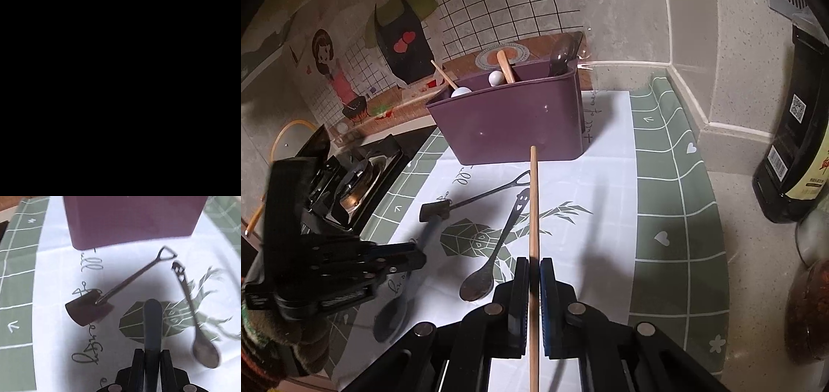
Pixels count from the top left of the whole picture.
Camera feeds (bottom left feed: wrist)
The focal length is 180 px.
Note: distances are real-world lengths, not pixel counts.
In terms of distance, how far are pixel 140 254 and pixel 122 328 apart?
103 millimetres

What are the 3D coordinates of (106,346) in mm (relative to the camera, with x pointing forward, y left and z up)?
(158, 14, -48)

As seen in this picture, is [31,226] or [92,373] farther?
[31,226]

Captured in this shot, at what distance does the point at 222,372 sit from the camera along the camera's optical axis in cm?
14.1

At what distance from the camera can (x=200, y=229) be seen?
265 mm

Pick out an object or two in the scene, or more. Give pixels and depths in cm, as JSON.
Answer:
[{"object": "metal spoon", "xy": [196, 326], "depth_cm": 17.0}, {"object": "dark blue spoon", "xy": [152, 332], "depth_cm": 10.7}, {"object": "shovel-shaped spoon", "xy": [104, 298], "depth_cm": 18.7}, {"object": "purple utensil holder", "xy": [133, 200], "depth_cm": 17.8}]

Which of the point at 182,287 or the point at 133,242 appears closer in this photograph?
the point at 182,287

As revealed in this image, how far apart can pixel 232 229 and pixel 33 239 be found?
0.34 m

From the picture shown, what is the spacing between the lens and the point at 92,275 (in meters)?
0.20

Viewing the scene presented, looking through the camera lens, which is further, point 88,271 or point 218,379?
point 88,271

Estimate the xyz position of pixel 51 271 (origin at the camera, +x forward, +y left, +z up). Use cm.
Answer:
(20.6, 8.6, 2.9)

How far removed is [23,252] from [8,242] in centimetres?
4.5

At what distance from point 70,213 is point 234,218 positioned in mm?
302

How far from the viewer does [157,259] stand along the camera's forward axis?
0.22m

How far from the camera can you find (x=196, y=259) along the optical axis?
0.22m

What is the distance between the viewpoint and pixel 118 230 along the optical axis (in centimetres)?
21.0

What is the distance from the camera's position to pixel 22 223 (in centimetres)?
25.7

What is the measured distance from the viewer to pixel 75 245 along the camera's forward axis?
0.715 feet
